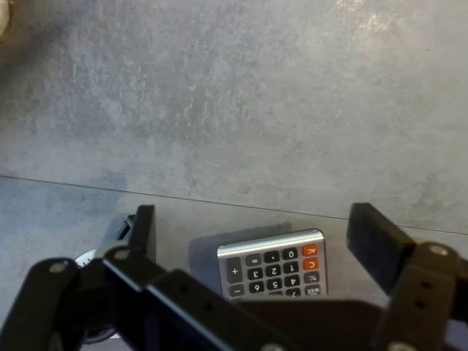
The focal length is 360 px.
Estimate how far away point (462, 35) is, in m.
0.321
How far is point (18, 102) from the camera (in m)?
0.310
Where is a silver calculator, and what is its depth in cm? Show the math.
Position in the image: (271, 266)
Endpoints: (219, 270), (325, 261)
Apparent size = √((325 - 219)² + (270 - 261)²) = 106 px
True size ≈ 9.9 cm
Depth = focal length × true size / apparent size = 360 × 9.9 / 106 = 33.6 cm
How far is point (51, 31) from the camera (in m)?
0.296
